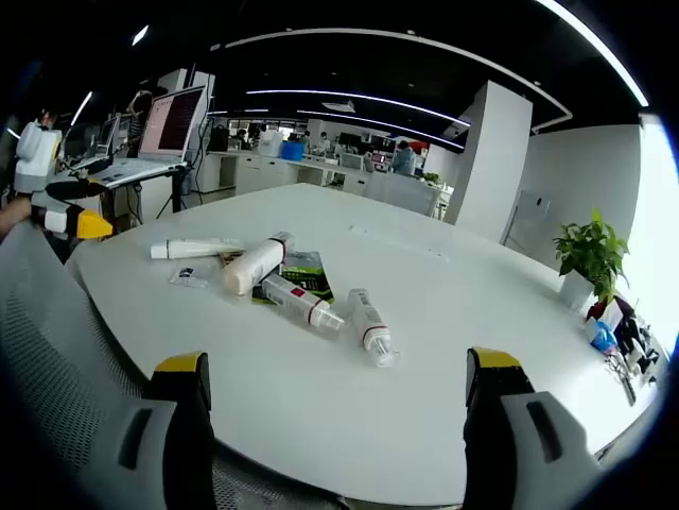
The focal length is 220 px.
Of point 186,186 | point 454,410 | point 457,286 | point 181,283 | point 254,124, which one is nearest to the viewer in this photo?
point 454,410

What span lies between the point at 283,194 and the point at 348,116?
5.174 m

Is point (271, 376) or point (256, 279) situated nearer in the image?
point (271, 376)

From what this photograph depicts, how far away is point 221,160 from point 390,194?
126.07 inches

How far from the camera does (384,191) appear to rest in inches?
51.01

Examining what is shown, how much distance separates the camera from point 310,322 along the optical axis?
26.1cm

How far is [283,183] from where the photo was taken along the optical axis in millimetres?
2621

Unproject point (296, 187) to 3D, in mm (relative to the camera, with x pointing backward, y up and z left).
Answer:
(-1048, 325, 200)

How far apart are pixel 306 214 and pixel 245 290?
43.6 cm

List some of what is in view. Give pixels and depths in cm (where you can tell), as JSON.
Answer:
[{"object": "white tube", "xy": [196, 249], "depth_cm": 33.4}, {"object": "cream bottle", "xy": [255, 264], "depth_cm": 29.7}, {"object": "grey mesh chair", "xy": [53, 340]}, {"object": "laptop", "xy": [170, 123], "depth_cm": 45.3}, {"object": "white table", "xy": [446, 351], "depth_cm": 25.7}, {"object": "potted plant", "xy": [592, 255]}]

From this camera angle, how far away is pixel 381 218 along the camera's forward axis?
2.694 ft

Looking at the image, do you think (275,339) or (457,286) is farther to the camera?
(457,286)

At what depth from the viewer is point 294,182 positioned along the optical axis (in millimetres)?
2860

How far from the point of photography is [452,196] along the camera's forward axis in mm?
2688

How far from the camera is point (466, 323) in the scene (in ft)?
1.047

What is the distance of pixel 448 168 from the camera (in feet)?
14.884

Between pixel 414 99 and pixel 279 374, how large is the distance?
4.750 m

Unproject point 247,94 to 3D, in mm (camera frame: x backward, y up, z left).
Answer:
(-4122, 3917, 2198)
